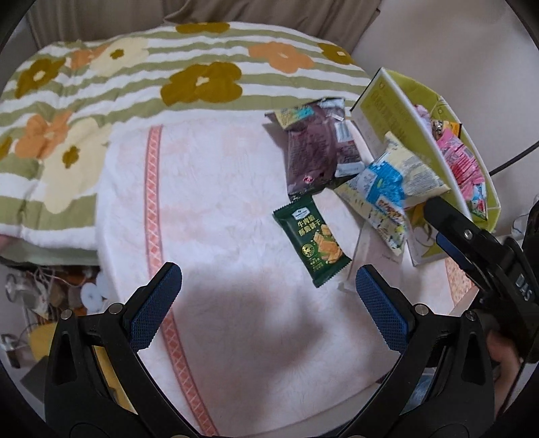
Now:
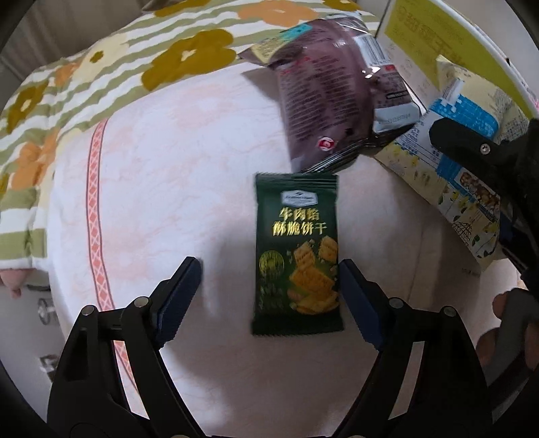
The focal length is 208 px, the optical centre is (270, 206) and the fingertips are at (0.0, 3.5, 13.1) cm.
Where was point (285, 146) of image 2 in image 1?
[285, 177]
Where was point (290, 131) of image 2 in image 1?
[290, 170]
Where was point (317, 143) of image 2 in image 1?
[303, 178]
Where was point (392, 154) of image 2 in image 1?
[344, 189]
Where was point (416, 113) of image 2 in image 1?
[361, 167]
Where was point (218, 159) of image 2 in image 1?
[247, 178]
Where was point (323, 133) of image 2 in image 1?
[308, 174]
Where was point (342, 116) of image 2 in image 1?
[319, 166]
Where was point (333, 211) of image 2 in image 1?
[319, 214]
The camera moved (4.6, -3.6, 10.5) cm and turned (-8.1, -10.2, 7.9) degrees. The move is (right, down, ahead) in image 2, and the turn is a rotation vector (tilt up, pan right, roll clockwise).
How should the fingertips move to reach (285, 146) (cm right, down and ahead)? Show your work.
Match in image 1: (285, 177)
Lens distortion: small
Corrected for the turn = (285, 177) rotated by (8.1, 10.2, -7.9) degrees = (318, 140)
Parallax in x = 318 − 285 = 33 px
Pixels from centre = 318 − 270 = 48 px
Depth = (focal length × move right − pixels from centre × move ahead) ÷ parallax = (208 × 4.6 − 48 × 10.5) ÷ 33 = (956.8 − 504) ÷ 33 = 452.8 ÷ 33 = 13.7 cm
Right of the camera = (x − centre x) × depth ÷ focal length = (285 − 270) × 13.7 ÷ 208 = 1.0 cm
Down from the camera = (y − centre y) × depth ÷ focal length = (146 − 206) × 13.7 ÷ 208 = -4.0 cm
From the fingertips = (right, down, depth) − fingertips = (1.0, -4.0, 13.7) − (0.0, 3.5, 13.1) = (1.0, -7.5, 0.6) cm
Between the fingers? no
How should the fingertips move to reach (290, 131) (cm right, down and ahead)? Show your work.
Match in image 1: (290, 170)
Lens distortion: small
Corrected for the turn = (290, 170) rotated by (8.1, 10.2, -7.9) degrees = (322, 132)
Parallax in x = 322 − 290 = 32 px
Pixels from centre = 322 − 270 = 52 px
Depth = (focal length × move right − pixels from centre × move ahead) ÷ parallax = (208 × 4.6 − 52 × 10.5) ÷ 32 = (956.8 − 546) ÷ 32 = 410.8 ÷ 32 = 12.8 cm
Right of the camera ≈ 1.3 cm
Down from the camera ≈ -4.9 cm
From the fingertips = (right, down, depth) − fingertips = (1.3, -4.9, 12.8) − (0.0, 3.5, 13.1) = (1.3, -8.4, -0.3) cm
Between the fingers? no
